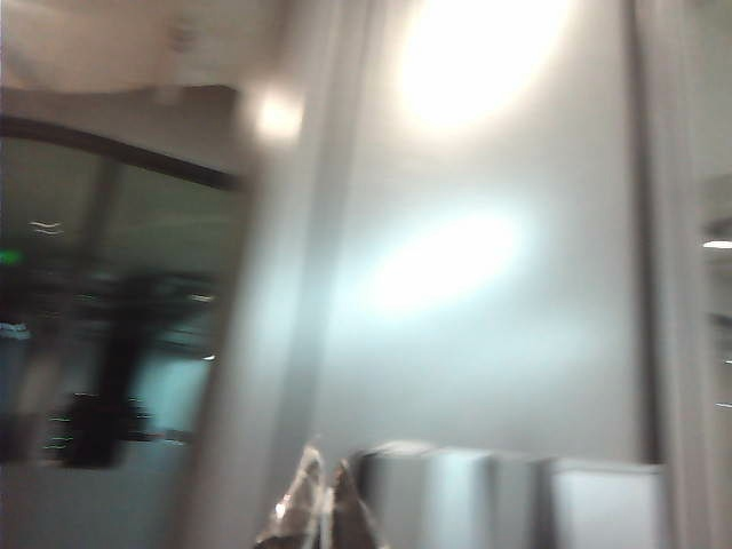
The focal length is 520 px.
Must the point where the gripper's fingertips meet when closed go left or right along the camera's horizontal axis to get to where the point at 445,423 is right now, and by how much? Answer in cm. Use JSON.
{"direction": "right", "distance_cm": 4.1}

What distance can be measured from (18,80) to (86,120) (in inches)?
12.22

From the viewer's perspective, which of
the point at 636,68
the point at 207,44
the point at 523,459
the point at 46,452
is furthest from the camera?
the point at 46,452

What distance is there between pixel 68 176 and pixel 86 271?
48.4 cm

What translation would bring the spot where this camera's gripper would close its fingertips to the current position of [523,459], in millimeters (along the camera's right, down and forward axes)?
(79, 49, 152)

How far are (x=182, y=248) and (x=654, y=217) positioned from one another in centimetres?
273.3

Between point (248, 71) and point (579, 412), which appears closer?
point (579, 412)

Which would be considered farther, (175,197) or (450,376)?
(175,197)

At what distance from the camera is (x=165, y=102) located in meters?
2.159

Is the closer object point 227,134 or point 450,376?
point 450,376

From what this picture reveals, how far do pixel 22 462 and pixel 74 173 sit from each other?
1397 millimetres

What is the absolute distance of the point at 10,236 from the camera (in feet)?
8.207

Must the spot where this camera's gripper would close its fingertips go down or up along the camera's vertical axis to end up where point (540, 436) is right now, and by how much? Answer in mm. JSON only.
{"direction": "down", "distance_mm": 43}

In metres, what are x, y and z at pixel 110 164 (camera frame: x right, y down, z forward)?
(-1.370, -0.577, 2.696)

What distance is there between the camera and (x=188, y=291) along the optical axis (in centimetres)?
278.8

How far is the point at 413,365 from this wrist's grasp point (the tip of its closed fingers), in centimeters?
14.8

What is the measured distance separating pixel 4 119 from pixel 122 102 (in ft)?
2.104

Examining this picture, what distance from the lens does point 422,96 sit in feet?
0.934

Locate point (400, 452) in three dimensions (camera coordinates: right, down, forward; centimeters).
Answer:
(1.1, 7.4, 21.9)

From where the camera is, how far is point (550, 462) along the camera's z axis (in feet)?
0.827

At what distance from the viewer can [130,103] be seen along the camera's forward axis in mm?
2186

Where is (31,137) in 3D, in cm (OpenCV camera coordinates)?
(-162.6, -65.2, 246.0)

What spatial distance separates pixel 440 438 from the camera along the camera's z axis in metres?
0.236

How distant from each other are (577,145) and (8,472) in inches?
107.80

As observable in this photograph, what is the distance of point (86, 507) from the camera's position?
2248mm

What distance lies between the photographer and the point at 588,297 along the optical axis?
12.01 inches

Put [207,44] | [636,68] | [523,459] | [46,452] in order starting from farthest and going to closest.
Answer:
[46,452]
[207,44]
[636,68]
[523,459]
